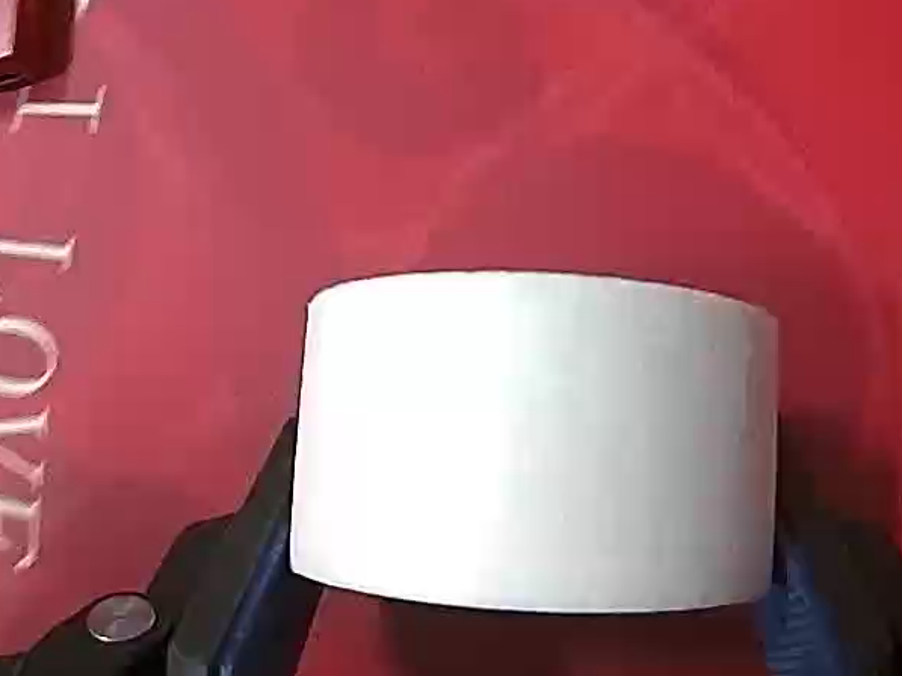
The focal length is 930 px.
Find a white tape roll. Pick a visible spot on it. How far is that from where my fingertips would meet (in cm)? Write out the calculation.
Where the fingertips would meet: at (541, 457), depth ≈ 12.9 cm
White tape roll: at (503, 437), depth ≈ 7.8 cm
Forward = object depth − fingertip depth = 7.8 − 12.9 = -5.1 cm
Right of the fingertips ≈ -0.4 cm
Down from the fingertips ≈ -1.6 cm
Straight-line distance = √(forward² + right² + down²) = √((-5.1)² + (-0.4)² + (-1.6)²) = 5.4 cm
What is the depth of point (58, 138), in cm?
14.3
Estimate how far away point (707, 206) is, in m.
0.135
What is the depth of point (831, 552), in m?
0.084
